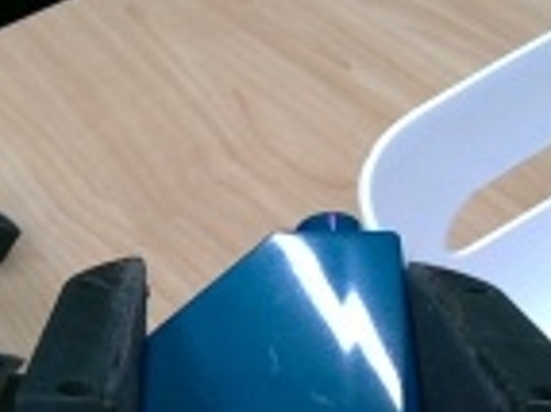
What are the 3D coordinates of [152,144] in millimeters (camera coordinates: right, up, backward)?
(-64, 31, -435)

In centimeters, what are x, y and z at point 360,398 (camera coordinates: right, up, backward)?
(1.0, -2.2, -9.6)

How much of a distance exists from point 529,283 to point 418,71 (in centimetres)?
20.5

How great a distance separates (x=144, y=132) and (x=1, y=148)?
0.08 m

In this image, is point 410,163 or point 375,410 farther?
point 410,163

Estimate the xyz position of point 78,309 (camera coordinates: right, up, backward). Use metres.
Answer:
(-0.022, -0.011, -0.090)

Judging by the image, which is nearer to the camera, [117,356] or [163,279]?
[117,356]

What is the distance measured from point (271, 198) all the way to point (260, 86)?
8.9cm

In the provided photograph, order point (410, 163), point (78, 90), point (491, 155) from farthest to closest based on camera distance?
point (78, 90) > point (491, 155) > point (410, 163)

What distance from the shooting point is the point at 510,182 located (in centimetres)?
39.6

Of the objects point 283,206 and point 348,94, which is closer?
point 283,206

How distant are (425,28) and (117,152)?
188 millimetres

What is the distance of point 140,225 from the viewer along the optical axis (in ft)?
1.29

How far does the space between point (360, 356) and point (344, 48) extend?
1.301 feet

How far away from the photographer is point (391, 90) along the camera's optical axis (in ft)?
1.48

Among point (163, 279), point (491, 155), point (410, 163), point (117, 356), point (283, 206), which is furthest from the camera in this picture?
point (283, 206)

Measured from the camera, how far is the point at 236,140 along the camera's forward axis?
17.00 inches

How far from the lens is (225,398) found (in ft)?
0.32

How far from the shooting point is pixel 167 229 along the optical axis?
390mm

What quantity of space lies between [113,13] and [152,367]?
0.46 m

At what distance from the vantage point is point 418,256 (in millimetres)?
227

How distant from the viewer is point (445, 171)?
0.22 m

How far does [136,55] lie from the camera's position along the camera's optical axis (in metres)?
0.49
